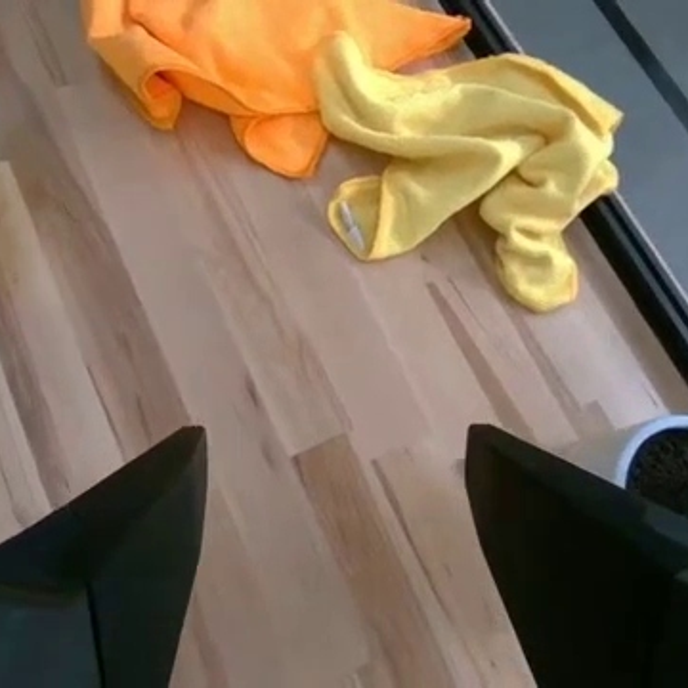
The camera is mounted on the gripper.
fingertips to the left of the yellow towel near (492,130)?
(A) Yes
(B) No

A

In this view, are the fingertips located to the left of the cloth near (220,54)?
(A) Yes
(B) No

B

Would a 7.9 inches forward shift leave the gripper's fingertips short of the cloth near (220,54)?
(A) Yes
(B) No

A

